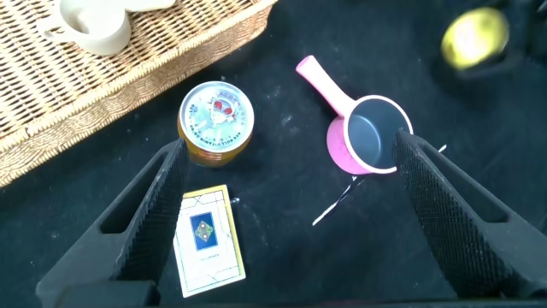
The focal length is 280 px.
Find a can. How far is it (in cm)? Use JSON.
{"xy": [215, 121], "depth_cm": 22.4}
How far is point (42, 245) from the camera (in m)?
0.250
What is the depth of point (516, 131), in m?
0.432
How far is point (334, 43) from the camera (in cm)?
36.4
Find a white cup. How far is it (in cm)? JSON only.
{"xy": [91, 20], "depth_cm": 26.8}
